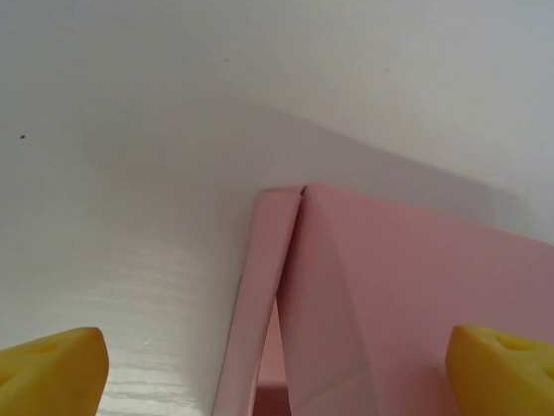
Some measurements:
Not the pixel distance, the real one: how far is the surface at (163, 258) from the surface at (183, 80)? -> 2.7in
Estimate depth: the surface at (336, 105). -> 6.8in
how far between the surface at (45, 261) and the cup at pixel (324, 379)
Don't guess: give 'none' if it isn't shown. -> none
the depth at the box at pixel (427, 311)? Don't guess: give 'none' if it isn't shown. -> 4.5in
